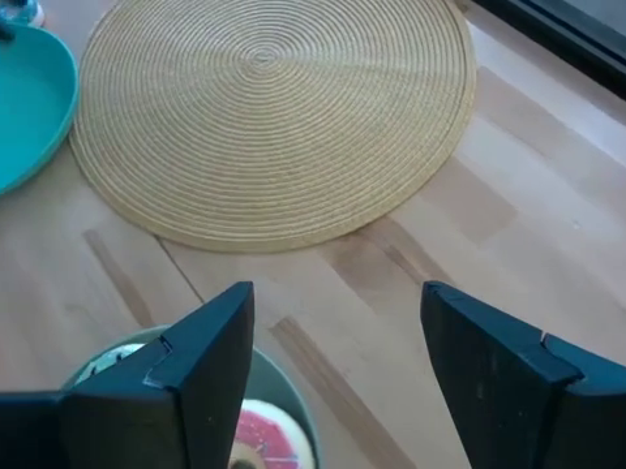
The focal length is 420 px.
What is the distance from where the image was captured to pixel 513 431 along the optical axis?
7.0 cm

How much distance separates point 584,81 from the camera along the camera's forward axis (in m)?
0.35

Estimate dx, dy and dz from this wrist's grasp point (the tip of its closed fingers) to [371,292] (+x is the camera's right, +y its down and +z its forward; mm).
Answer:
(31, 22, 187)

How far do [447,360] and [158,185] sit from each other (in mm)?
302

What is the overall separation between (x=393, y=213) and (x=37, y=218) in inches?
11.21

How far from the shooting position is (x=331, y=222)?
0.32 metres

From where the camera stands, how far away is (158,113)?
1.217 feet

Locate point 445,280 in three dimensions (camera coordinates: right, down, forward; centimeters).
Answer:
(9.2, 3.2, 29.6)

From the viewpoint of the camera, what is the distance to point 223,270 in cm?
31.0

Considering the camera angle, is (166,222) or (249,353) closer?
(249,353)

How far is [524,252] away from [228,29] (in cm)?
33.0

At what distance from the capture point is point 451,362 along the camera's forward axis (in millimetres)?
90

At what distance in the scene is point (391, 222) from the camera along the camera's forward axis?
31.6 centimetres

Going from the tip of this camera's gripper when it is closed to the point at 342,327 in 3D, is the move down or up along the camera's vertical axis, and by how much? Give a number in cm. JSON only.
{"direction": "down", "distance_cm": 4.4}

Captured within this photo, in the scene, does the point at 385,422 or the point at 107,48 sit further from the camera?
the point at 107,48

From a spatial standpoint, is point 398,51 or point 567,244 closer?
point 567,244

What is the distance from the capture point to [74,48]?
0.41 metres

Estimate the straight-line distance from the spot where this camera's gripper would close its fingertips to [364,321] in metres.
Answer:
0.19

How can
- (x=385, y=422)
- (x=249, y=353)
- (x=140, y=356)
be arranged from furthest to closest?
(x=385, y=422) → (x=249, y=353) → (x=140, y=356)

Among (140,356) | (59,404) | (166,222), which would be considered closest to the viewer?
(59,404)

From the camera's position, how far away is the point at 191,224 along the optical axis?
1.071 feet

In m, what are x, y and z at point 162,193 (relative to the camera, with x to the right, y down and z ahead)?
(-0.121, -0.033, 0.339)

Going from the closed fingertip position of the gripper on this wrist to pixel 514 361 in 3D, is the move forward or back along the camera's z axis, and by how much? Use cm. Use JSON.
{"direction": "back", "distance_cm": 4.1}

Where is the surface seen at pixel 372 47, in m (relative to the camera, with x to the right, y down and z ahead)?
(0.054, -0.170, 0.384)

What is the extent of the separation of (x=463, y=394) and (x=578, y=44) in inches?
15.03

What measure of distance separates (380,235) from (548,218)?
0.12 m

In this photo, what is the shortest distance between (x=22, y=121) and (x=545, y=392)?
450 mm
